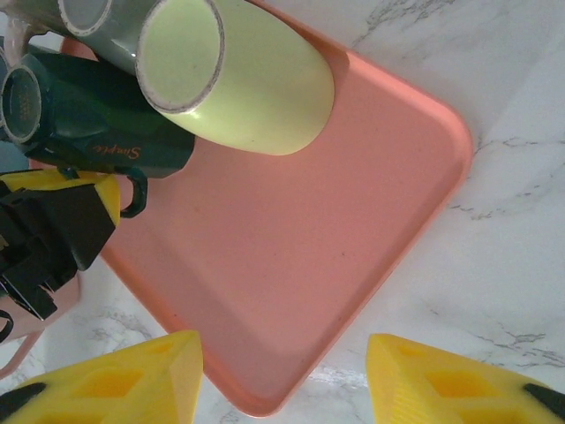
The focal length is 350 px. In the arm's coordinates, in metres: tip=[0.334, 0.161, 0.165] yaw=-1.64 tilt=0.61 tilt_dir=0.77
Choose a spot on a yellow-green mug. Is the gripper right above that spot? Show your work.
Yellow-green mug: at (239, 79)
Where the gripper would land: (389, 264)
Offset right in the image ≈ -0.052 m
Offset up in the image ≈ 0.096 m
Image right, in the arm's axes = (cos(yaw), sin(yaw)) = (cos(-1.64), sin(-1.64)) = (-0.069, -0.998)
Image up, in the arm's axes = (-sin(yaw), cos(yaw)) = (0.998, -0.069)
Move = offset right × image right + offset up × image up = -0.052 × (-0.069, -0.998) + 0.096 × (0.998, -0.069) = (0.099, 0.045) m
Goal = tip + move = (0.334, 0.161) + (0.099, 0.045) = (0.433, 0.206) m
Distance to move = √(0.099² + 0.045²) = 0.109 m
Lined up (within 0.02 m)? 0.109 ≥ 0.02, so no
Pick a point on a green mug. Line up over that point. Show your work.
Green mug: at (96, 132)
Where the gripper would land: (389, 264)
Offset right in the image ≈ -0.167 m
Offset up in the image ≈ 0.084 m
Image right, in the arm's axes = (cos(yaw), sin(yaw)) = (cos(-1.64), sin(-1.64)) = (-0.069, -0.998)
Image up, in the arm's axes = (-sin(yaw), cos(yaw)) = (0.998, -0.069)
Move = offset right × image right + offset up × image up = -0.167 × (-0.069, -0.998) + 0.084 × (0.998, -0.069) = (0.095, 0.161) m
Goal = tip + move = (0.334, 0.161) + (0.095, 0.161) = (0.429, 0.322) m
Distance to move = √(0.095² + 0.161²) = 0.187 m
Already lined up (within 0.02 m)? 0.187 ≥ 0.02, so no
